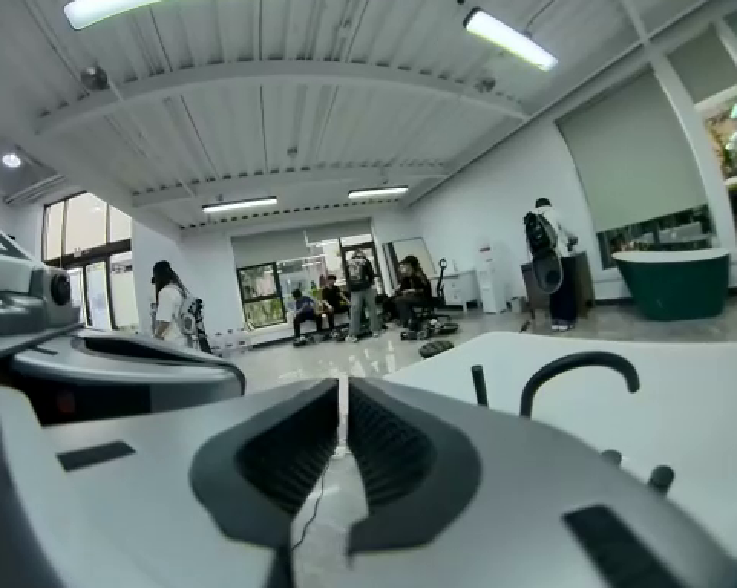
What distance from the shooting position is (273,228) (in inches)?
189.67

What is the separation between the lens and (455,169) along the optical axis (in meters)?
3.909

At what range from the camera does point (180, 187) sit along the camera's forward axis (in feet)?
8.215

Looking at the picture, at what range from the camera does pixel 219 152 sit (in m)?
2.155

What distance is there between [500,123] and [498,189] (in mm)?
1081

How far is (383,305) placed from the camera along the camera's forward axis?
5141mm

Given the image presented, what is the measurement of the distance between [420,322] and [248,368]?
286.4 cm

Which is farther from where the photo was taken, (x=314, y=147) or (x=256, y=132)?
(x=314, y=147)

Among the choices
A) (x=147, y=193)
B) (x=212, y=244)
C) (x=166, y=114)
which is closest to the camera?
(x=166, y=114)

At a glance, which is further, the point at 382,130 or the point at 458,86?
the point at 382,130

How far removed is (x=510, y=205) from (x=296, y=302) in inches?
176.34

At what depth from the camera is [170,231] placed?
3.656 meters

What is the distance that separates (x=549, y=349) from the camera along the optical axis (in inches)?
37.98

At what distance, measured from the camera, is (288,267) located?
4.988 meters

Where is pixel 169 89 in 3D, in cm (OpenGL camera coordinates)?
(-147.6, 151.1, -95.4)

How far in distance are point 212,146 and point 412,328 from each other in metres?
3.849

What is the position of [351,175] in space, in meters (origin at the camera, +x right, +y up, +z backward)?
(-0.247, 1.927, -3.451)
